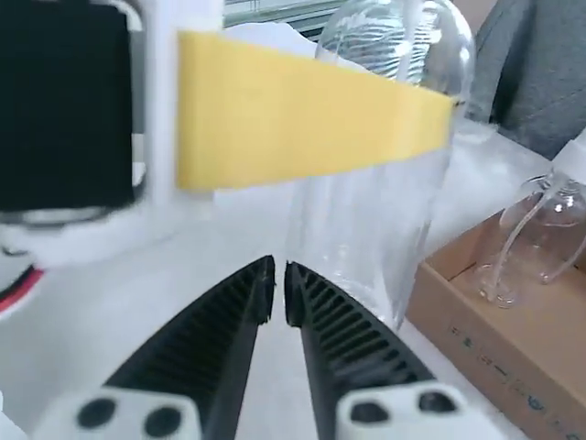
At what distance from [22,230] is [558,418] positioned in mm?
250

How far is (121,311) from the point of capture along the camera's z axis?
0.964ft

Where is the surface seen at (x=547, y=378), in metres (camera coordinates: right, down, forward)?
(0.125, 0.080, 0.211)

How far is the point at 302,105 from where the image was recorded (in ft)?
0.246

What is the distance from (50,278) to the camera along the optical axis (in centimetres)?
31.0

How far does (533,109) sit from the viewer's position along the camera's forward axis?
1.478 feet

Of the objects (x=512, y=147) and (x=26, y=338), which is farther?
(x=512, y=147)

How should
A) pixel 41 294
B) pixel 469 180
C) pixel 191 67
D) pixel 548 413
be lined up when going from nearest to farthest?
pixel 191 67
pixel 548 413
pixel 41 294
pixel 469 180

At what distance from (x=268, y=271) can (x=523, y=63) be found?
45.3 centimetres

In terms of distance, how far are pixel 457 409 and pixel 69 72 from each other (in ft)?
0.275

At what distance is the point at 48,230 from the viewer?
0.222 ft

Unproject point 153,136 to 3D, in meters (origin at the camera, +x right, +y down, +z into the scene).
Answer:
(-0.024, -0.014, 0.067)

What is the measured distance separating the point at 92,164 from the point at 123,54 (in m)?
0.018

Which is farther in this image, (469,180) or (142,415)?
(469,180)

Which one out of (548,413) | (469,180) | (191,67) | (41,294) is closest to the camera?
(191,67)

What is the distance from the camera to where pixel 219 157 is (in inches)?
2.72

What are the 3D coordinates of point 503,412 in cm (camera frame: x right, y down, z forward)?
(11.7, 11.2, 24.0)

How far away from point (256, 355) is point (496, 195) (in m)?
0.302

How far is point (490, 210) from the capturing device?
1.351 feet

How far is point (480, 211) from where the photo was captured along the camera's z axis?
0.410 metres

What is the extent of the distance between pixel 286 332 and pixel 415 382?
215 mm

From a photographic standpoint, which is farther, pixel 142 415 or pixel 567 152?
pixel 567 152

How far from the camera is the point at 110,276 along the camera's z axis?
319mm
